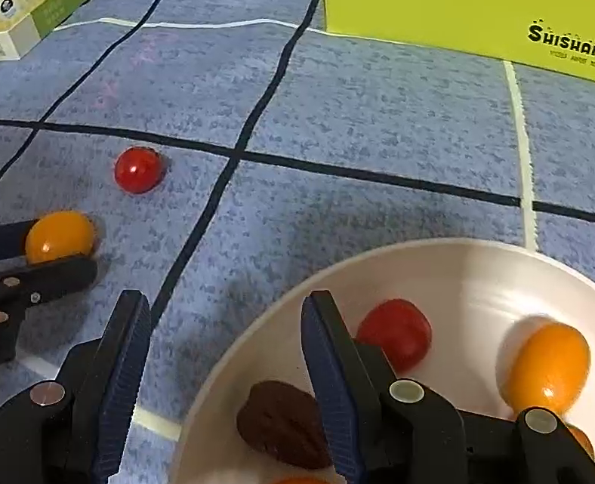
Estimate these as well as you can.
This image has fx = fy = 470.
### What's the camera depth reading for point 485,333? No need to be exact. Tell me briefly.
18 centimeters from the camera.

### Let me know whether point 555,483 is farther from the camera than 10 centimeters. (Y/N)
N

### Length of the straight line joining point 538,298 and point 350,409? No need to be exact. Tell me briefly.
Roughly 14 centimeters.

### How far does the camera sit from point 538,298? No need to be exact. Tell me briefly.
18 centimeters or so.

